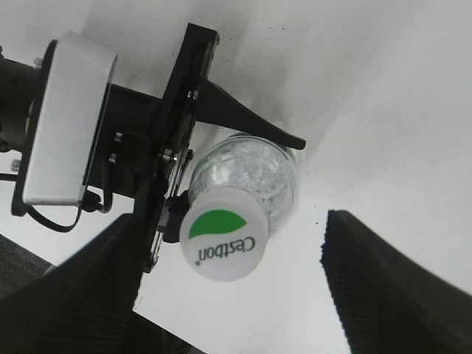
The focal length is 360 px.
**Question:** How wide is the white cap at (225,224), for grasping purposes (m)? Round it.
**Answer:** 0.03 meters

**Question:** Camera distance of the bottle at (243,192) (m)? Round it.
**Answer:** 0.14 meters

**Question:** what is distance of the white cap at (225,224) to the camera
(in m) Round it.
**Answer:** 0.13 meters

